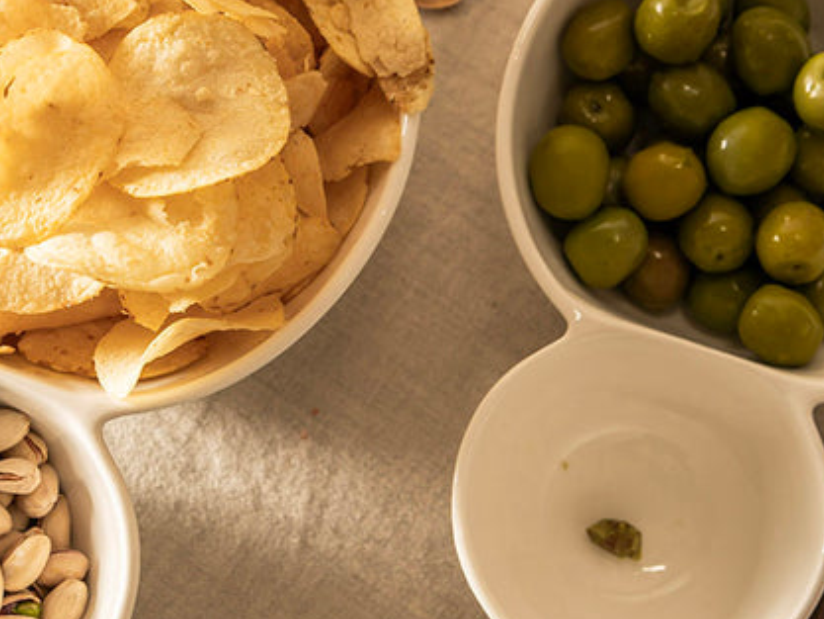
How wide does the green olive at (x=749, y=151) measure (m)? 0.022 m wide.
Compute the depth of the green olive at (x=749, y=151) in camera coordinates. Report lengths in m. The green olive at (x=749, y=151) sits about 0.484 m away.
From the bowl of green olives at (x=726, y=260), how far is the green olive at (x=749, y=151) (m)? It's about 0.030 m.
